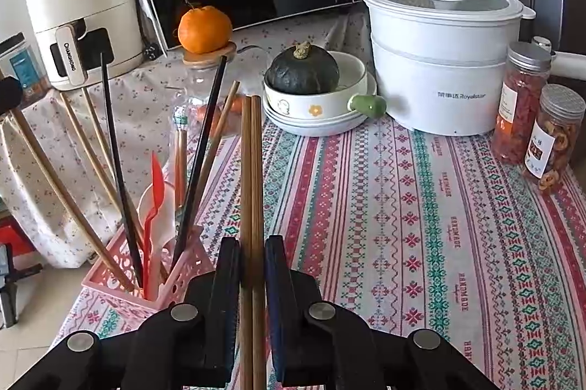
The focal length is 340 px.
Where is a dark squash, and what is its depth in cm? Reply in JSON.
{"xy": [305, 67], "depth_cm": 44.0}
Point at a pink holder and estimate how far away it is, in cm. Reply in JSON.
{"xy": [195, 261], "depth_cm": 24.7}
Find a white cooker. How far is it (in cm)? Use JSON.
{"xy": [439, 43], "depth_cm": 32.7}
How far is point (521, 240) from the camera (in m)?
0.263
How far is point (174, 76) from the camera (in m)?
0.645
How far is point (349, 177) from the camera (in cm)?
39.9
